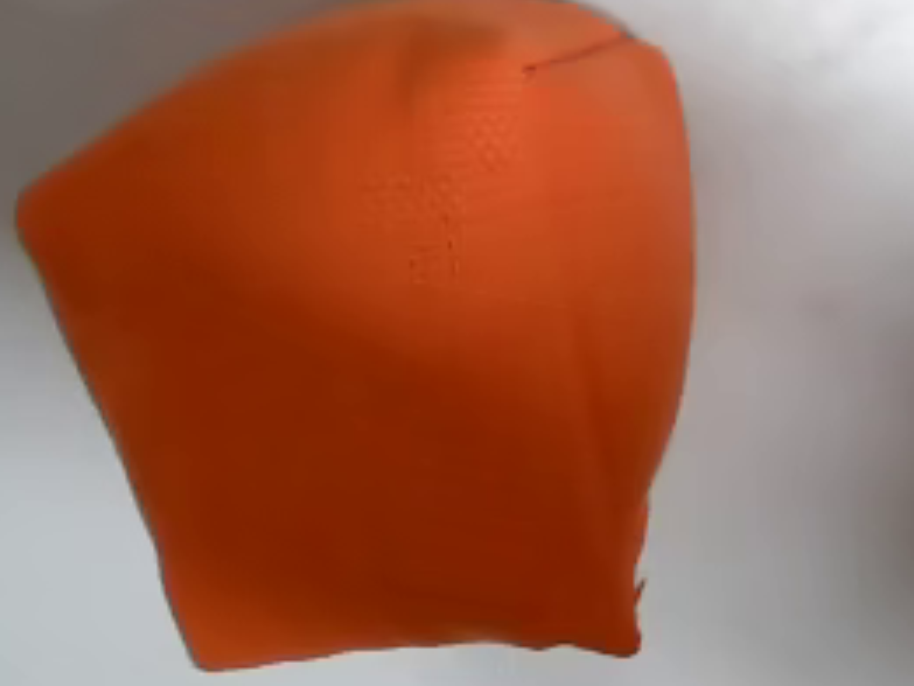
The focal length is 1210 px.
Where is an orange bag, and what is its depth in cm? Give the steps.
Position in the image: (383, 341)
Opposite edges: (347, 12), (373, 649)
Size in pixels = √((373 − 347)² + (649 − 12)²) = 638 px
Real size ≈ 6.2 cm
Distance from the camera = focal length × real size ÷ size in pixels = 1210 × 6.2 ÷ 638 = 11.8 cm
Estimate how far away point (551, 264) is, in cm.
10.5
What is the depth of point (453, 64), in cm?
10.4
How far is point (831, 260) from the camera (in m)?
0.16
